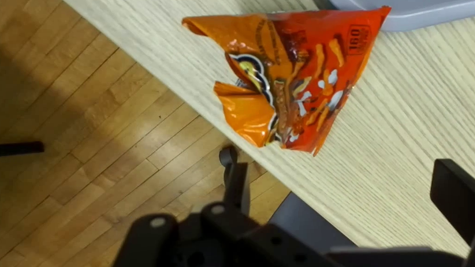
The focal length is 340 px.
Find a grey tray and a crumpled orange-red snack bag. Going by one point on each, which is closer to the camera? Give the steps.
Grey tray: pixel (413, 21), depth ≈ 21.5 cm
Crumpled orange-red snack bag: pixel (302, 79), depth ≈ 18.5 cm
Depths: 18.5 < 21.5
Closer: crumpled orange-red snack bag
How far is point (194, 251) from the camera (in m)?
0.106
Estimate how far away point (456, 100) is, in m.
0.258
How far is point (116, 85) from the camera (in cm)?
101.9
